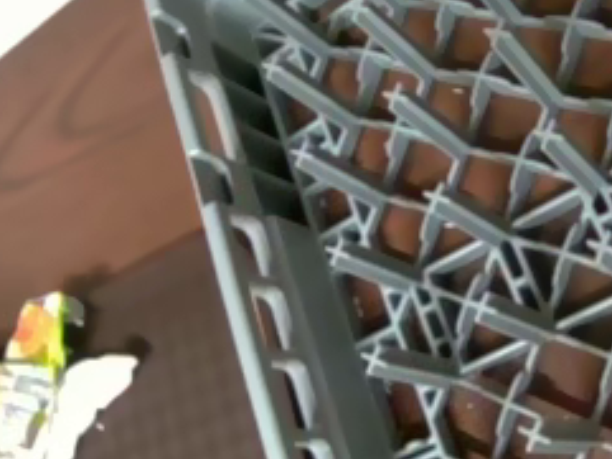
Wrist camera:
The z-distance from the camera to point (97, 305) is 57.0 centimeters.
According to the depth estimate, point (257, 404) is 36.3 centimeters from the camera.
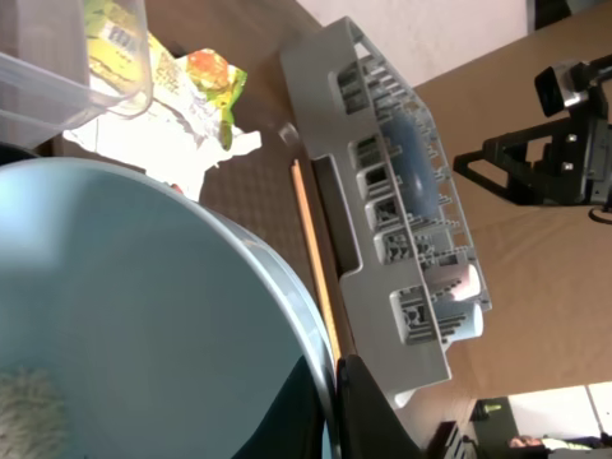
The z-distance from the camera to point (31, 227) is 11.3 centimeters.
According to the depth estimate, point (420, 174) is 61.8 centimeters from the camera.
